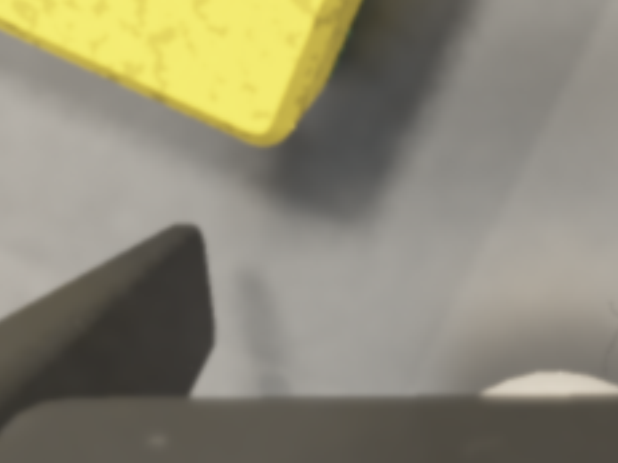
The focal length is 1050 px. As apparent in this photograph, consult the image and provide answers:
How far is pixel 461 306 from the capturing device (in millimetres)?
149

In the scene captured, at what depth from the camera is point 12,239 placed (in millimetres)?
158

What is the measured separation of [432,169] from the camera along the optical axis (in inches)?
5.60

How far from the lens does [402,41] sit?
13.7 centimetres

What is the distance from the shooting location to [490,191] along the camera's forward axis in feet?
0.47

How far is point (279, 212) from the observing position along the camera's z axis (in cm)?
14.9

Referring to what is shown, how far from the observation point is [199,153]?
148mm
